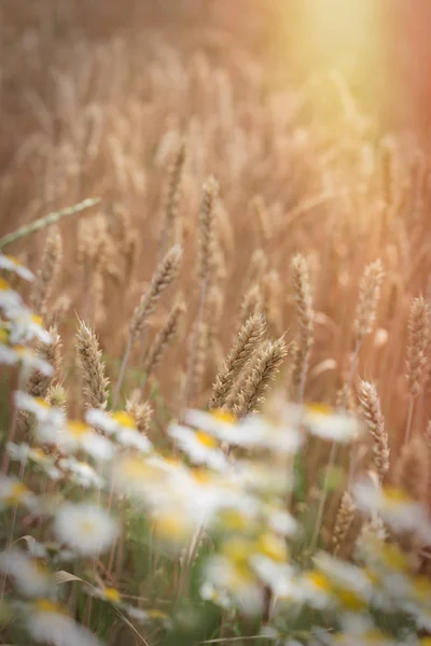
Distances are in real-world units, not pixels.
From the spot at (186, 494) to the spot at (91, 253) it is twenty-five centimetres.
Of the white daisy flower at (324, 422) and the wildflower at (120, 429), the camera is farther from the white daisy flower.
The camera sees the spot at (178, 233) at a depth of sixty-nine centimetres.
